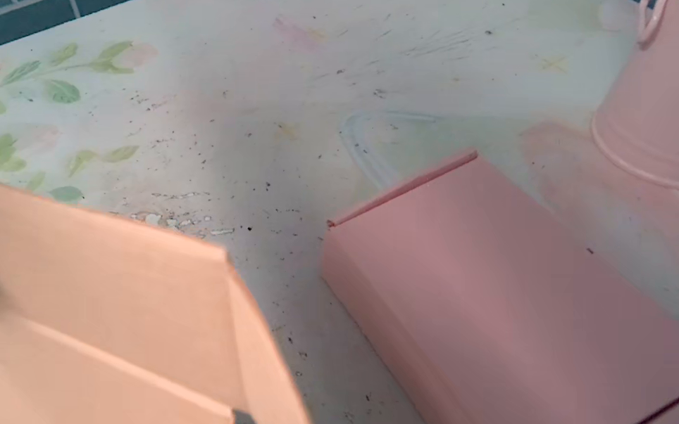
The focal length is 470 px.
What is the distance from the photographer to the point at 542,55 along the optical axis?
0.462m

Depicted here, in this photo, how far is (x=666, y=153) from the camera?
1.159ft

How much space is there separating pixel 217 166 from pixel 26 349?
27.5 cm

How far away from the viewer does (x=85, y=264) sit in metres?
0.072

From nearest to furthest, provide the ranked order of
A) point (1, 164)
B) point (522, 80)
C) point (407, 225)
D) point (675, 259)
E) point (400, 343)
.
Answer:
point (400, 343) < point (407, 225) < point (675, 259) < point (1, 164) < point (522, 80)

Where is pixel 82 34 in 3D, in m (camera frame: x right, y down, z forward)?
(-0.278, -0.181, 0.486)

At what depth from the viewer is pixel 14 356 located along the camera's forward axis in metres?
0.098

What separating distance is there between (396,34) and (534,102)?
136 mm

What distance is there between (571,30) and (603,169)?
16.3 centimetres

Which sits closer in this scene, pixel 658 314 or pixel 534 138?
pixel 658 314

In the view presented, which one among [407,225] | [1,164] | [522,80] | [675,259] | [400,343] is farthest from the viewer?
[522,80]

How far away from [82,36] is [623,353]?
0.525 metres

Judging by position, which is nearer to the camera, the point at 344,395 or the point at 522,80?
the point at 344,395

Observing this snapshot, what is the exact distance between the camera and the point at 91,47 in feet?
1.540

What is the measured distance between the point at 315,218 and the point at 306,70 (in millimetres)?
165

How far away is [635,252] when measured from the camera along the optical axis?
12.96 inches

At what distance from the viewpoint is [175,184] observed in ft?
1.140

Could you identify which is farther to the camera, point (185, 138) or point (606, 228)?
point (185, 138)

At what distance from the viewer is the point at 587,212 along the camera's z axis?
349 millimetres

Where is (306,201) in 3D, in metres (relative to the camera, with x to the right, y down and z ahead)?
(-0.026, -0.005, 0.342)

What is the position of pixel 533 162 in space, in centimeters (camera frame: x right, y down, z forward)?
(12.6, -2.9, 37.7)

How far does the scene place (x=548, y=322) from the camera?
243 millimetres

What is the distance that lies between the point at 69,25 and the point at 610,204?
0.523 metres
